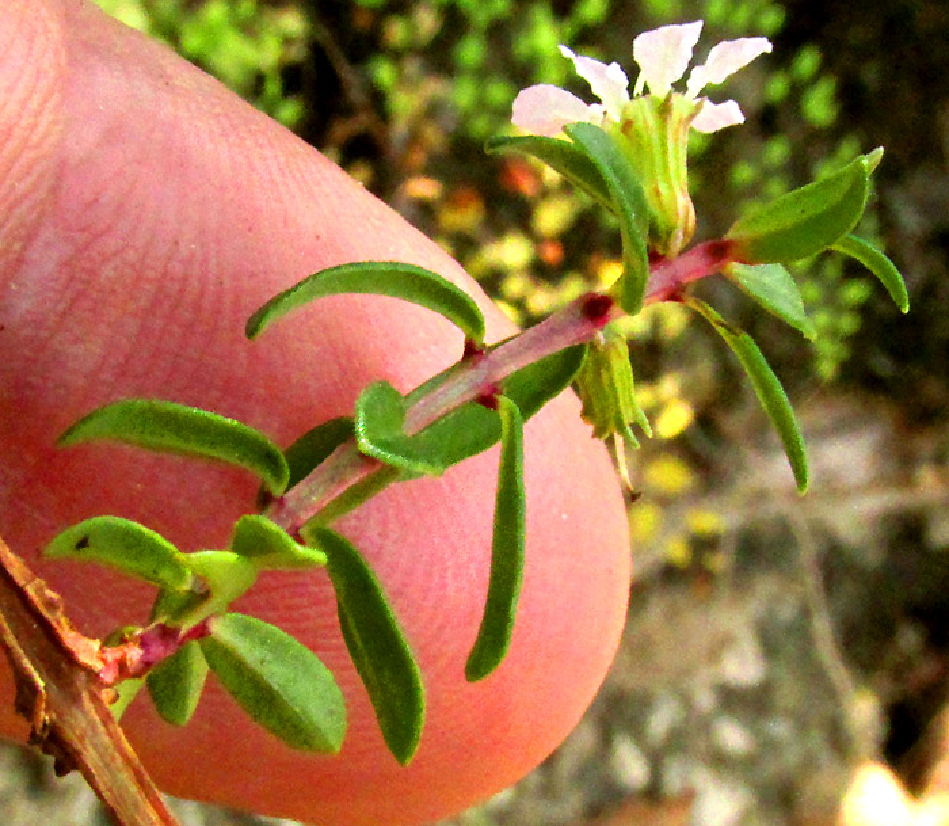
Query: the depth at the spot at pixel [208, 445]?
(A) 42 mm (B) 24 mm
Result: (A)
Query: What's the camera's distance to the flower petal @ [725, 61]?
(A) 167 mm (B) 19 mm (C) 39 mm (D) 81 mm
Result: (C)
Query: Estimate the camera's range to the reddish stem @ [490, 375].
(A) 71 mm (B) 199 mm (C) 42 mm (D) 119 mm
Result: (C)
Query: i need the depth for the green leaf @ [503, 548]
(A) 41 mm (B) 20 mm (C) 10 mm
Result: (A)
Query: Tell me the distance between the camera and the white flower @ [654, 77].
(A) 41 mm (B) 176 mm (C) 108 mm (D) 66 mm
Result: (A)
Query: distance from the white flower @ [654, 77] to the reddish stem @ [490, 375]? A rough figure will do.
Result: 9 mm
